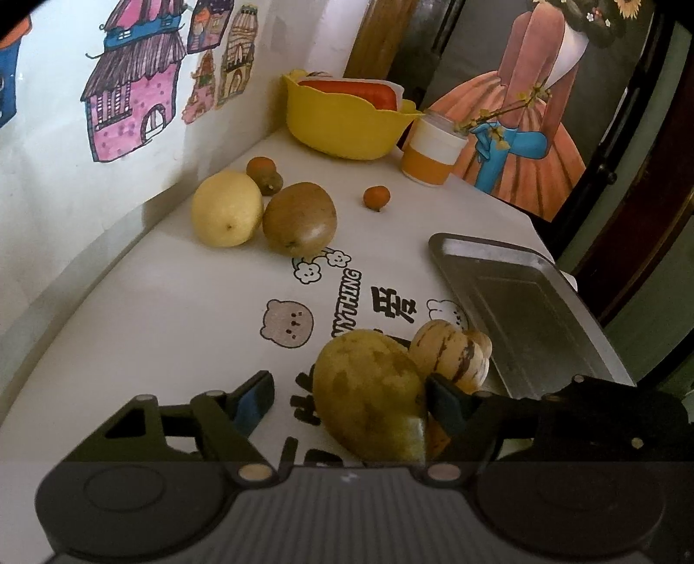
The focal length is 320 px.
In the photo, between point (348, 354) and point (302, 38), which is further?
point (302, 38)

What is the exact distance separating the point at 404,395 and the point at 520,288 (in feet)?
0.870

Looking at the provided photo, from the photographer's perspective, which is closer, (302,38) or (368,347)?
(368,347)

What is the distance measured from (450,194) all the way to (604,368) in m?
0.339

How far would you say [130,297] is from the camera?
16.9cm

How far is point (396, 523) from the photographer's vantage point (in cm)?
4.5

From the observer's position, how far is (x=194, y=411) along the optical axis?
8.6 centimetres

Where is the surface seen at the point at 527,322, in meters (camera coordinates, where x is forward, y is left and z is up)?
(0.283, -0.175, -0.021)

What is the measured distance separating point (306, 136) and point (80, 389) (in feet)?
1.281

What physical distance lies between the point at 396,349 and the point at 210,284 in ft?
0.431

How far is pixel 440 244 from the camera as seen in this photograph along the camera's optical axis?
318 mm

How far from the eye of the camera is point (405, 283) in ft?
0.882

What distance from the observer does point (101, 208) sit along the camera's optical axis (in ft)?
0.451

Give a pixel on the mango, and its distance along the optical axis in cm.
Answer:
(369, 398), 12.4 cm

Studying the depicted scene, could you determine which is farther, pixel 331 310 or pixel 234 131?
pixel 234 131

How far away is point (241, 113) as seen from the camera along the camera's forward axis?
295 mm

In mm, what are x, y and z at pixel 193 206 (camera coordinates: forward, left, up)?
(198, 108, 66)

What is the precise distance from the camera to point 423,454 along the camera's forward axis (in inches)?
4.99
